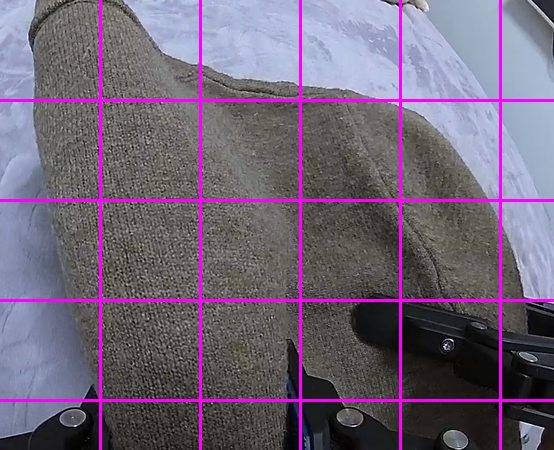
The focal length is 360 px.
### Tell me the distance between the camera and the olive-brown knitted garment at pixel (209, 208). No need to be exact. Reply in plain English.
Approximately 4 inches.

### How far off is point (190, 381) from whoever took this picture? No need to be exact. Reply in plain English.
3 inches from the camera.

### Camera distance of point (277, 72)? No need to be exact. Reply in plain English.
Its depth is about 13 inches.

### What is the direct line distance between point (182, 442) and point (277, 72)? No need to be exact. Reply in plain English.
Around 13 inches, point to point.

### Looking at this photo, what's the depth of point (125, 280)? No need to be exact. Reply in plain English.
Estimated at 3 inches.

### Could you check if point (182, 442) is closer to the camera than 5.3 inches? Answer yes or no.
yes

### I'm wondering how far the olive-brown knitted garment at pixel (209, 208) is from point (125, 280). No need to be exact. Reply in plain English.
Around 1 inch, point to point.

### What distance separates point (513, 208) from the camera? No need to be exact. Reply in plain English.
19 inches or so.

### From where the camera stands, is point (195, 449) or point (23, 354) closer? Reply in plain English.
Pretty sure it's point (195, 449).

